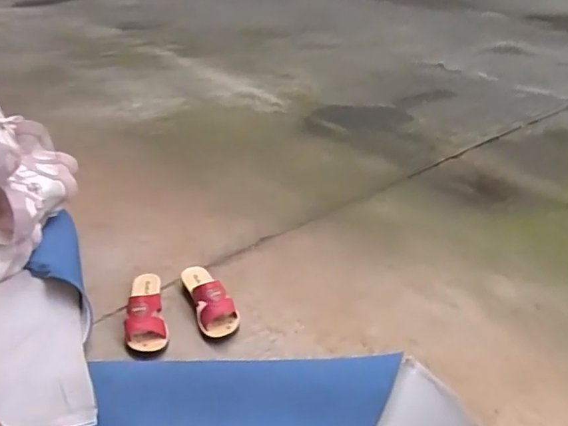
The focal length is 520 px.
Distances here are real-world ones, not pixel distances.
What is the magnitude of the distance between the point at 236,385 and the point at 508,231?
943 mm

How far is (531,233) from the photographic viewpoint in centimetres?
149.5

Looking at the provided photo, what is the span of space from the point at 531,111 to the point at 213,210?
1777 millimetres

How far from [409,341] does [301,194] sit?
616mm

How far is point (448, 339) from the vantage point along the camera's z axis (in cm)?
111.3

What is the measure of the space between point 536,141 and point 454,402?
1.438m

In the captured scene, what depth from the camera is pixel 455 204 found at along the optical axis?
1.600 metres

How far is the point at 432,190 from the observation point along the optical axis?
1.664 metres

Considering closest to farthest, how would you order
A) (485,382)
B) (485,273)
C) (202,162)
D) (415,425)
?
(415,425), (485,382), (485,273), (202,162)

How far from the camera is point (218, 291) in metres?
1.099

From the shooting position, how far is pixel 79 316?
1.061 m

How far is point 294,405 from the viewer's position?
2.940 ft

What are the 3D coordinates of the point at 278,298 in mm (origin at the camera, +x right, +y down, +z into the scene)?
(-13, 192, 1169)

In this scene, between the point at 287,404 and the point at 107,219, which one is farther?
the point at 107,219

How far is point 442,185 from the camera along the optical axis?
1.692 meters

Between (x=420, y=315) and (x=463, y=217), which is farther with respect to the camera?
(x=463, y=217)

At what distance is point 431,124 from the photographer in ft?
6.674

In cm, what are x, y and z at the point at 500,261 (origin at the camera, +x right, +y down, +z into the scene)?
(54.8, 12.3, 136.1)

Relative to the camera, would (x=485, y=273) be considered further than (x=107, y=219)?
No

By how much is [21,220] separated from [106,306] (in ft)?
0.873

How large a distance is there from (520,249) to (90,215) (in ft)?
3.859

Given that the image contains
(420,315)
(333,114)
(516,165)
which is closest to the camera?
(420,315)

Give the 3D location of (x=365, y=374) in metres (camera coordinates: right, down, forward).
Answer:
(0.140, 0.280, 0.914)
